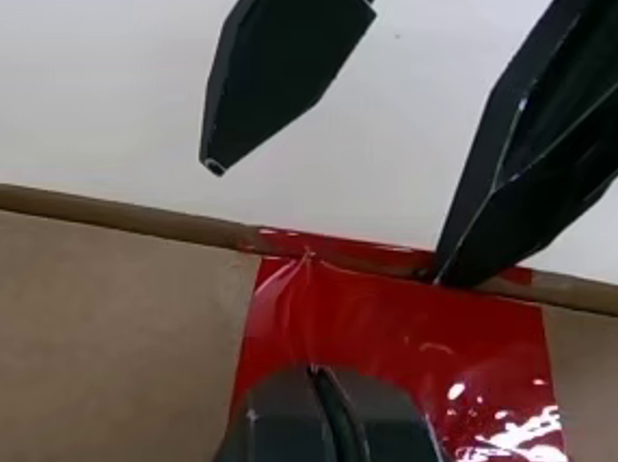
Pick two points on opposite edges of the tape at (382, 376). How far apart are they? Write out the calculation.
Physical size ~ 4.4 cm
Endpoints: (242, 342), (559, 421)
Size in the image = sqrt((559 - 242)**2 + (421 - 342)**2) = 327 px
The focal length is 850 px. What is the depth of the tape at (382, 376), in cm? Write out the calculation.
Depth = focal length * physical size / size in the image = 850 * 4.4 / 327 = 11.4 cm
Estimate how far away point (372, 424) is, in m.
0.075
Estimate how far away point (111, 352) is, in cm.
11.2
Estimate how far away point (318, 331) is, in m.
0.118
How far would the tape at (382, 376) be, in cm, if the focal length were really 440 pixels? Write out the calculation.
Depth = focal length * physical size / size in the image = 440 * 4.4 / 327 = 5.9 cm
